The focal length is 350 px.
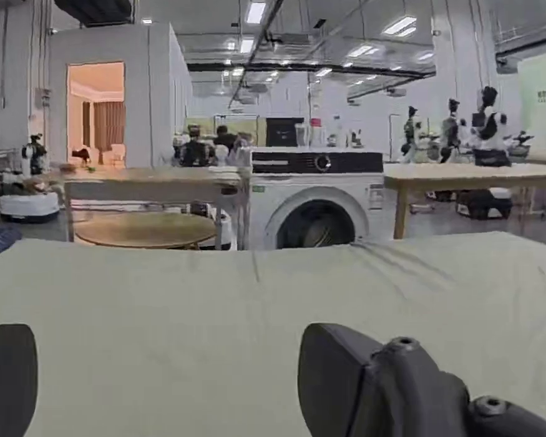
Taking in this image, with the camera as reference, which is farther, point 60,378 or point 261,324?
point 261,324

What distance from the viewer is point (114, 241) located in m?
1.49

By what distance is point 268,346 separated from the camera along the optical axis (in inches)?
20.94

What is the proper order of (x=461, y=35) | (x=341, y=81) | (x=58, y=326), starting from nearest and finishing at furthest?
1. (x=58, y=326)
2. (x=461, y=35)
3. (x=341, y=81)

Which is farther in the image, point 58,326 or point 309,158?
point 309,158

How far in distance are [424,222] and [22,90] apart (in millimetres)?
6243

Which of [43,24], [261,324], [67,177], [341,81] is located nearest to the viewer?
[261,324]

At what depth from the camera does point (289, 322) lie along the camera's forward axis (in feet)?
2.01

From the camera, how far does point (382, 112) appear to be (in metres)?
7.86

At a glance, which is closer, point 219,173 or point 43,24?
point 219,173

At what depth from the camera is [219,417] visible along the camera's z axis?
37.0 centimetres

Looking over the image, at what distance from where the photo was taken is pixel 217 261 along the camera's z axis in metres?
0.93

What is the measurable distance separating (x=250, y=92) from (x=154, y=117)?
2.82 meters

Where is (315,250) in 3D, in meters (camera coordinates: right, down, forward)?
(0.127, 0.093, 1.062)

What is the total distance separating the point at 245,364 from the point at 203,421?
129 mm

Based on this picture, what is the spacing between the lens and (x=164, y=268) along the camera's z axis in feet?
2.77

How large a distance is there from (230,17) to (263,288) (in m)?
8.67

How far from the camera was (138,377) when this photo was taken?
0.42 m

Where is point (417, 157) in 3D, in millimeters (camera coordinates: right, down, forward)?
(2842, -1073, 6638)

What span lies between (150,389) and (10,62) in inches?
252.02

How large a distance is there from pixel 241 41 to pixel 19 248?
27.540 ft

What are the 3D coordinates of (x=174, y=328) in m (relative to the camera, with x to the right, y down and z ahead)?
(-0.153, 0.185, 0.558)

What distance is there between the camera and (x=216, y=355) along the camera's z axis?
495 millimetres
